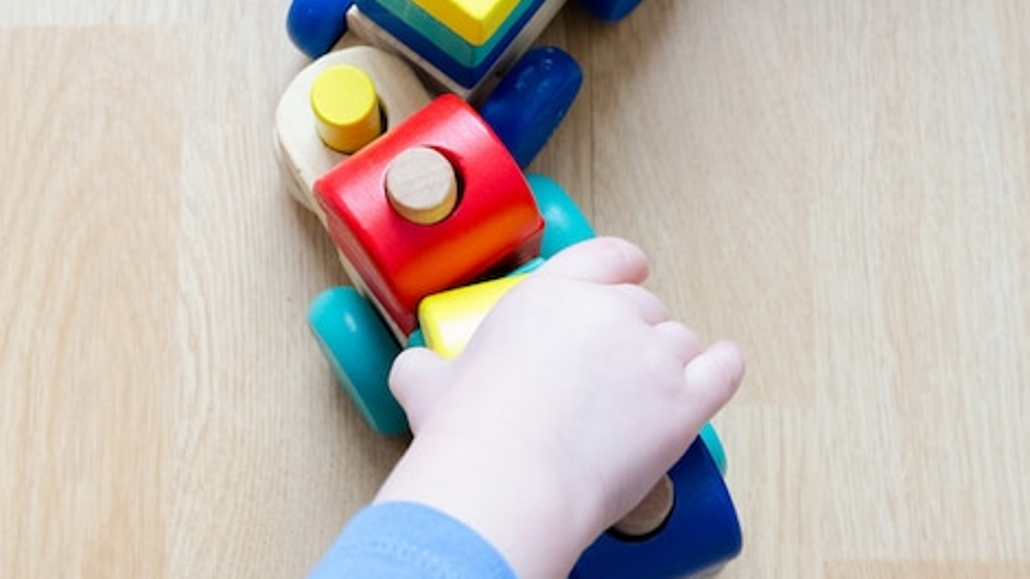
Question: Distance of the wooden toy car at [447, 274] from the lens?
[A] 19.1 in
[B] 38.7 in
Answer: A

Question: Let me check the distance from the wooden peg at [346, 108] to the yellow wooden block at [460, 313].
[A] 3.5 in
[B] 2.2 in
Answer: B

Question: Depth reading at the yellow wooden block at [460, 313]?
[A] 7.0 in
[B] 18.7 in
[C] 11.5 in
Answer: B

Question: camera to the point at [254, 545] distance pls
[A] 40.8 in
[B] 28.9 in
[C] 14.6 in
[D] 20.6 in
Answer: D

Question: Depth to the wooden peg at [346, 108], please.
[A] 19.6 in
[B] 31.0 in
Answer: A

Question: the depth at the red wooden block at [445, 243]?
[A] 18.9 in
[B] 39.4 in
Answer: A

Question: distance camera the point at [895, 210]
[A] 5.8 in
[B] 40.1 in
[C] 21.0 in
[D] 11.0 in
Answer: C

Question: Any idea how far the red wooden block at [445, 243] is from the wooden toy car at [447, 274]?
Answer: 0.3 in

